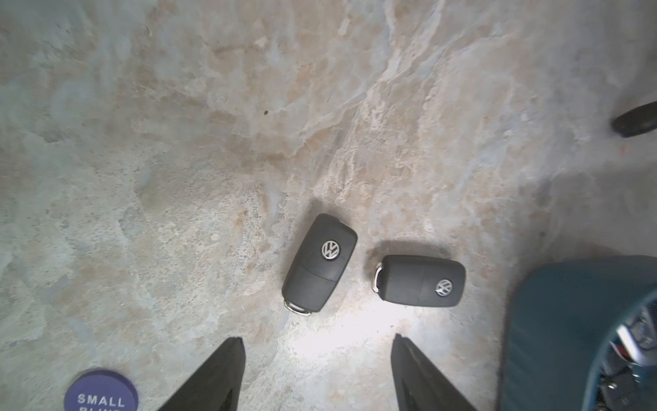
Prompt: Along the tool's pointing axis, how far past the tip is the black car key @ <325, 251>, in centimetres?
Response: 6.1 cm forward.

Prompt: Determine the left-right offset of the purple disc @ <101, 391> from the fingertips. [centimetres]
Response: 15.5 cm to the left to line up with the purple disc @ <101, 391>.

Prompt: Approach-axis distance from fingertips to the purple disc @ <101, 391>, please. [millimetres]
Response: Still 29 mm.

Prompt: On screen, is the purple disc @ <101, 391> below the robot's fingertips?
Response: Yes.

